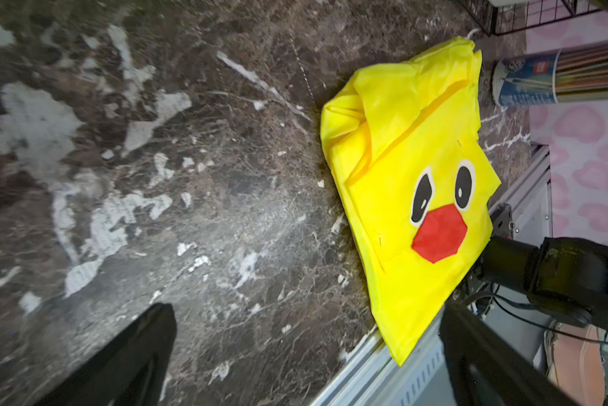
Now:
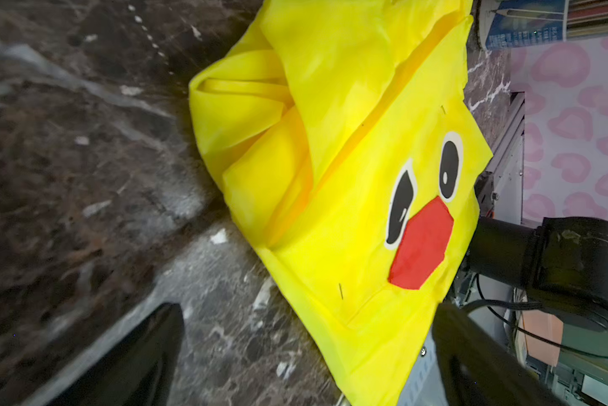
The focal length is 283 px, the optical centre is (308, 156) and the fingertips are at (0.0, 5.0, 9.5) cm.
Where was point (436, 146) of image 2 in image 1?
[453, 167]
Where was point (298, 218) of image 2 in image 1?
[362, 178]
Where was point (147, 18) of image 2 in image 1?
[308, 79]
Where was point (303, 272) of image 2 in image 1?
[361, 210]
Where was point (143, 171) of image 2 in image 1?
[298, 142]
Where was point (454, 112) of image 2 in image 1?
[468, 146]
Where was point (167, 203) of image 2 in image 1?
[304, 159]
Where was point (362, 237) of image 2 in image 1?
[396, 207]
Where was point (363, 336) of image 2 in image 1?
[392, 281]
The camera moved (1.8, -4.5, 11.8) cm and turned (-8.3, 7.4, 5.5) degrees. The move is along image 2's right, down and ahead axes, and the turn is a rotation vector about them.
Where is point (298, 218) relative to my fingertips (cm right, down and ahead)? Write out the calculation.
Same point in image 1: (362, 178)
Lens distortion: small
Without the rotation = (362, 178) rotated by (8.3, -7.4, -5.5) degrees = (325, 133)
Disparity in y = 133 − 218 = -85 px
Pixels from centre = 133 − 156 = -23 px
Depth = (focal length × move down − pixels from centre × move ahead) ÷ disparity = (283 × (-4.5) − (-23) × 11.8) ÷ (-85) = (-1273.5 − (-271.4)) ÷ (-85) = -1002.1 ÷ (-85) = 11.8 cm
Right of the camera ≈ -0.4 cm
Down from the camera ≈ 2.4 cm
Offset = (right, down, depth) − fingertips = (-0.4, 2.4, 11.8) − (0.0, 5.0, 9.5) = (-0.4, -2.6, 2.3) cm
Would closing now pinch that exact spot? no
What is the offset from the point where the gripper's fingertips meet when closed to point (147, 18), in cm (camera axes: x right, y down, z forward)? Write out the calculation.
Same point in image 1: (308, 79)
Lens distortion: small
Without the rotation = (308, 79) rotated by (8.3, -7.4, -5.5) degrees = (260, 34)
Disparity in x = 260 − 147 = 113 px
Pixels from centre = 260 − 308 = -48 px
Depth = (focal length × move right − pixels from centre × move ahead) ÷ disparity = (283 × 1.8 − (-48) × 11.8) ÷ 113 = (509.4 − (-566.4)) ÷ 113 = 1075.8 ÷ 113 = 9.5 cm
Right of the camera ≈ -5.5 cm
Down from the camera ≈ -4.4 cm
Offset = (right, down, depth) − fingertips = (-5.5, -4.4, 9.5) − (0.0, 5.0, 9.5) = (-5.5, -9.4, 0.0) cm
Would closing now pinch that exact spot? no
